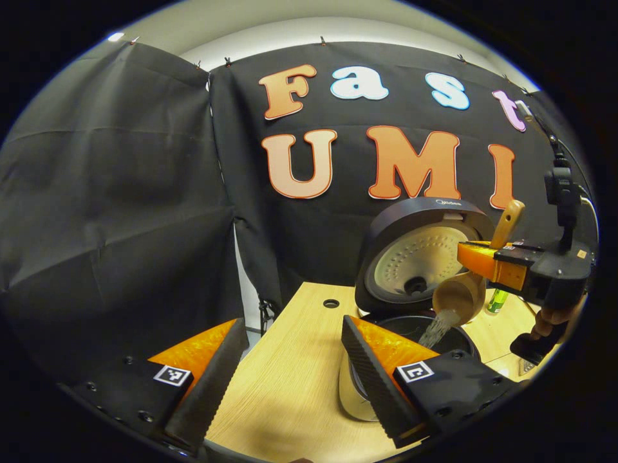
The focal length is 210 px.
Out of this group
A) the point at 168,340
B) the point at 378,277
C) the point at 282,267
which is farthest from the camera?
the point at 282,267

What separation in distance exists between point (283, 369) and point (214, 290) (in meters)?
0.642

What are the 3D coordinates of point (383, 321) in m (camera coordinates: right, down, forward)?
(0.151, 0.196, 0.349)

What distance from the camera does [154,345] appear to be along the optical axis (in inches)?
18.47

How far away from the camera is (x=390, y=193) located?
725 millimetres

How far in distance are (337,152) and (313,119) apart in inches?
7.92

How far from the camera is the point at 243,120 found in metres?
0.861

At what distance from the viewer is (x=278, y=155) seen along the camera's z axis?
84.5 centimetres

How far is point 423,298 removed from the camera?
0.345 meters

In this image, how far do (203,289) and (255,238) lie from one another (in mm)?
403

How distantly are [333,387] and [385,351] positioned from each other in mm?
377

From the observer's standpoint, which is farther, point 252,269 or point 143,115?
point 252,269

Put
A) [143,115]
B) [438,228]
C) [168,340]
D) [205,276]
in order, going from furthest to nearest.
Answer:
[205,276] → [168,340] → [143,115] → [438,228]

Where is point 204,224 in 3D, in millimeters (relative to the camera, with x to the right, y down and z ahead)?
(-444, -35, 797)

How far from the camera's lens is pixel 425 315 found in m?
0.345

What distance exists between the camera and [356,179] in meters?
0.761

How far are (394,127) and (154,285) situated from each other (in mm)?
1073

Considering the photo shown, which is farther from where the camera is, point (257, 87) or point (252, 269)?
point (252, 269)

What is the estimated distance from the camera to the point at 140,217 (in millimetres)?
480

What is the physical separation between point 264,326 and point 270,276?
463 millimetres

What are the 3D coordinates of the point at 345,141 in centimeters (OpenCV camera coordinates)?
(15.1, -39.9, 73.4)

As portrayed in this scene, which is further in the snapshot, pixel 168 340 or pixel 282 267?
pixel 282 267

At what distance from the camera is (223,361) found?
8.3cm
